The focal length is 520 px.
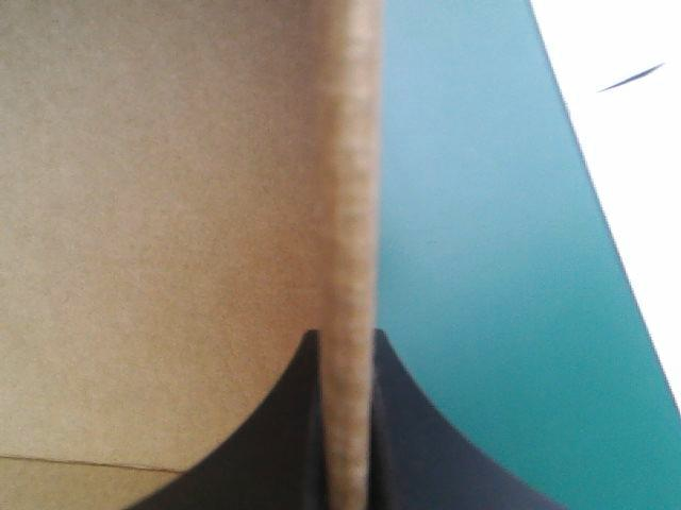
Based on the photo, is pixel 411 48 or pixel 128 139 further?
pixel 411 48

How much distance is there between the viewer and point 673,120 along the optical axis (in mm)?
242

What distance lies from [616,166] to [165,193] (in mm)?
200

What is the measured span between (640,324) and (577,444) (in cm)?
6.4

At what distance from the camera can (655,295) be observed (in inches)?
9.82

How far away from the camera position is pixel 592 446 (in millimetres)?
253

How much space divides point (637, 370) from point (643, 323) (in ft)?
0.074

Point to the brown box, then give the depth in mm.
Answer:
(160,213), 150 mm

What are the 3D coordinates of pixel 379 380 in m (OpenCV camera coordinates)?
(0.007, 0.027, 0.094)

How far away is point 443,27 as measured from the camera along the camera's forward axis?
229mm

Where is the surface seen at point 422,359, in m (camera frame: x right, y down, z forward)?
(0.039, 0.060, 0.243)

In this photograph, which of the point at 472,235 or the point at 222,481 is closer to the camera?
the point at 222,481

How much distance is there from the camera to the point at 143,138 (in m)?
0.143

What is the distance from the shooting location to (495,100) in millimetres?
233

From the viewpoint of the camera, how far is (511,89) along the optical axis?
233 millimetres

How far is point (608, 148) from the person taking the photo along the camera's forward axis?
0.791ft

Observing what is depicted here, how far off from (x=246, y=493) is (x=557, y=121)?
220 millimetres
